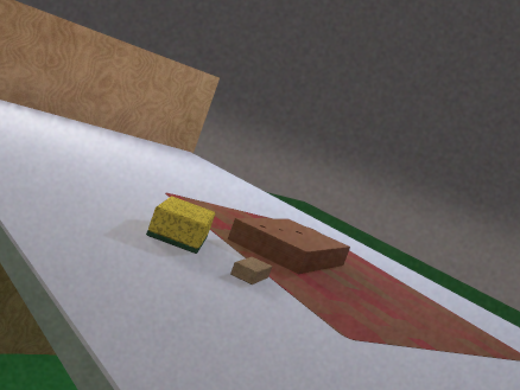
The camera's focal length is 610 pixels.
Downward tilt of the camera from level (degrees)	8
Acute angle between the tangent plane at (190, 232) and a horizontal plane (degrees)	90
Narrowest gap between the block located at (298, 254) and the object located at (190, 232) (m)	0.043
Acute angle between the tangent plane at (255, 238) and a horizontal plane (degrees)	90
